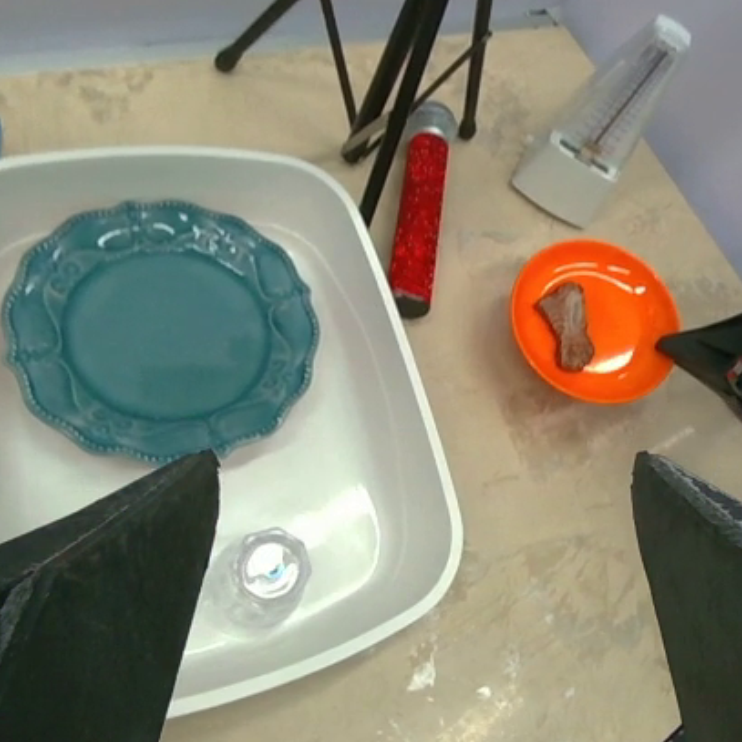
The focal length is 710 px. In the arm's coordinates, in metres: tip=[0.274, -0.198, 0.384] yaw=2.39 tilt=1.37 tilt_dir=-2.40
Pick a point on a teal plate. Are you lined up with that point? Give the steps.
Teal plate: at (161, 325)
Going straight down, the gripper lands at: (222, 654)
Offset right in the image ≈ -0.077 m
Offset up in the image ≈ 0.210 m
Image right, in the arm's axes = (cos(yaw), sin(yaw)) = (cos(2.39), sin(2.39)) = (-0.731, 0.683)
Image up, in the arm's axes = (-sin(yaw), cos(yaw)) = (-0.683, -0.731)
Move = offset right × image right + offset up × image up = -0.077 × (-0.731, 0.683) + 0.210 × (-0.683, -0.731) = (-0.087, -0.206) m
Goal = tip + move = (0.274, -0.198) + (-0.087, -0.206) = (0.187, -0.404) m
Length of the move = √((-0.087)² + (-0.206)²) = 0.224 m
Lined up (within 0.02 m)? 0.224 ≥ 0.02, so no
